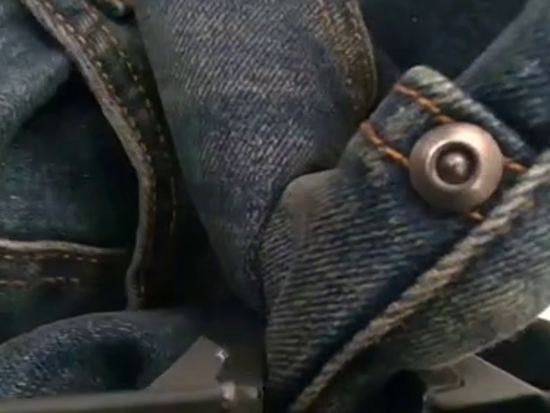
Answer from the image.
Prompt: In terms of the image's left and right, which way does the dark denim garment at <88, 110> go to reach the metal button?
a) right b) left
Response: a

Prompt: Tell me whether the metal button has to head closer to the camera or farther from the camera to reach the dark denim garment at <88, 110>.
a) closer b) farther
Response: b

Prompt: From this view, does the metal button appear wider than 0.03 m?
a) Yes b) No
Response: b

